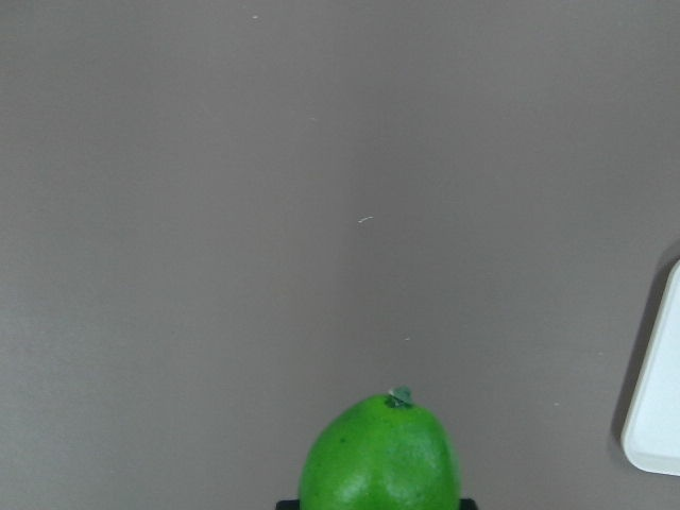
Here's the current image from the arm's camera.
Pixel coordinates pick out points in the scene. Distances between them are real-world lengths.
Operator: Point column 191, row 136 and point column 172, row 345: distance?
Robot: 175 millimeters
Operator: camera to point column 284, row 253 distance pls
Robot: 402 millimeters
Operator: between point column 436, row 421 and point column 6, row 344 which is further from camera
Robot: point column 6, row 344
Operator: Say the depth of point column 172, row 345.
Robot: 420 millimeters
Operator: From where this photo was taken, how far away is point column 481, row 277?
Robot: 404 millimeters
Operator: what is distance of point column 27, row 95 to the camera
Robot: 380 millimeters
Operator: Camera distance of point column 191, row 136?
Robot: 383 millimeters
